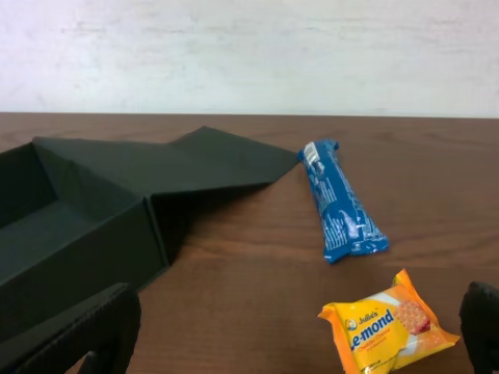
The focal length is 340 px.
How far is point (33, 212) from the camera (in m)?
0.372
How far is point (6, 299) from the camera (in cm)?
19.6
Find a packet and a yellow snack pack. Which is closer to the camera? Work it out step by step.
Packet: at (352, 235), depth ≈ 30.0 cm
Yellow snack pack: at (389, 332), depth ≈ 23.1 cm
Comparison: 23.1 < 30.0
Closer to the camera: yellow snack pack
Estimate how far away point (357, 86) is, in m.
0.582
